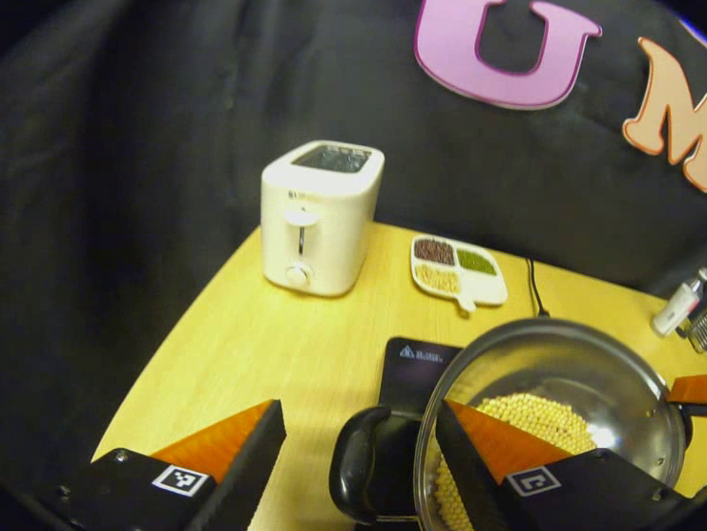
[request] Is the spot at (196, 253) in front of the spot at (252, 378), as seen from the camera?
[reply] no
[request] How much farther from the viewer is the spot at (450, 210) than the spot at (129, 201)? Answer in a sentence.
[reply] The additional distance from the camera to the spot at (450, 210), beyond the spot at (129, 201), is 12.6 centimeters.
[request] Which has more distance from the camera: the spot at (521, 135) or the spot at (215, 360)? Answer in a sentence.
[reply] When the spot at (215, 360) and the spot at (521, 135) are compared by camera distance, the farther is the spot at (521, 135).
